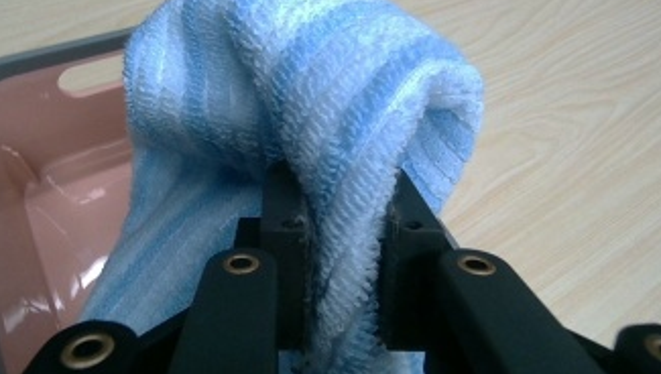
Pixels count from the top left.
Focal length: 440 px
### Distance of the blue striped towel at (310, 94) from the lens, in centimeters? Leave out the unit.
8.8

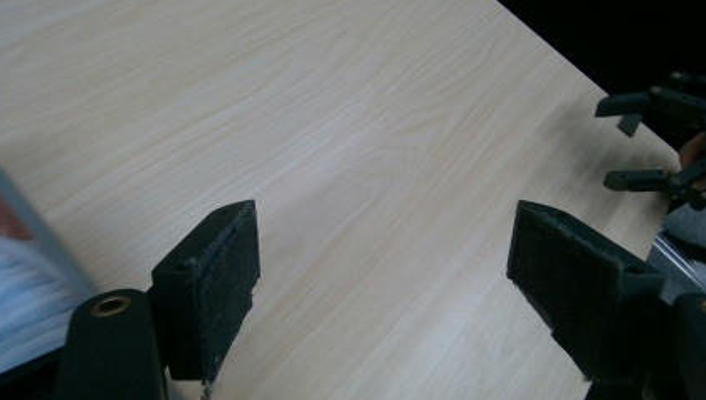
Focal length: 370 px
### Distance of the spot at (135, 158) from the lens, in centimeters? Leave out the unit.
27.1

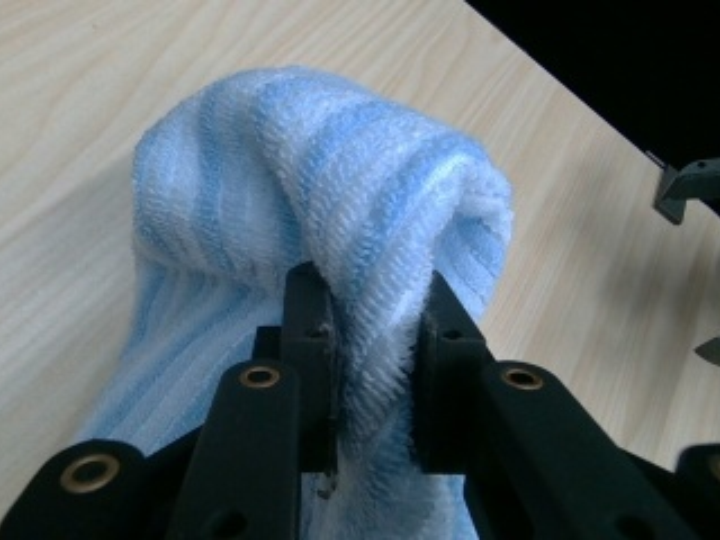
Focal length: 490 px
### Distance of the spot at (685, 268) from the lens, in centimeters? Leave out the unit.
32.4

